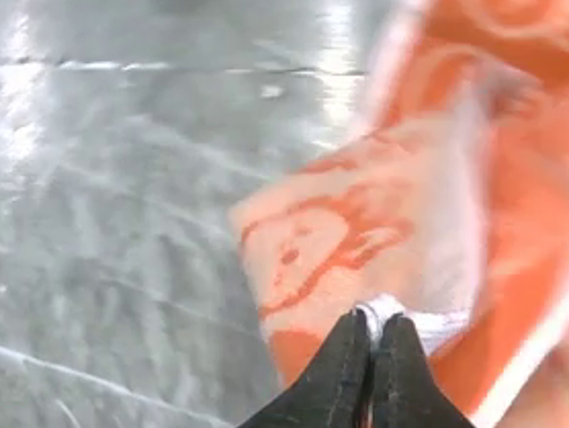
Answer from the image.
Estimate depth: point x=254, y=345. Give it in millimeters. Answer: 344 millimeters.
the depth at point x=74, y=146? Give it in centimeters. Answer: 34.9 centimeters.
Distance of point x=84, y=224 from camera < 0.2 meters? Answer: No.
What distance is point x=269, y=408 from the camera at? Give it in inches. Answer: 3.9 inches.
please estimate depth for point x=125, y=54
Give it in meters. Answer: 0.354 meters.
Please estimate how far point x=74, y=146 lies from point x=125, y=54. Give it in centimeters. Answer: 4.4 centimeters.
